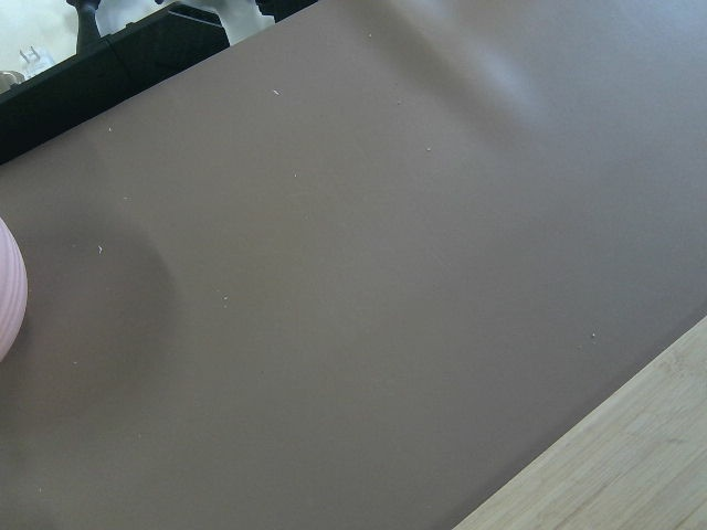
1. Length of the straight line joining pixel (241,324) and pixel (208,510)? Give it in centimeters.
They're about 13.9 cm apart.
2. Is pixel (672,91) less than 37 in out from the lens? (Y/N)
Y.
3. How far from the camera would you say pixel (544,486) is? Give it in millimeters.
The camera is 359 mm from pixel (544,486).
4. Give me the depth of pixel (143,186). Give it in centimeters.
It's roughly 46.4 cm from the lens.
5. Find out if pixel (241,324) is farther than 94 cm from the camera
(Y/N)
N.
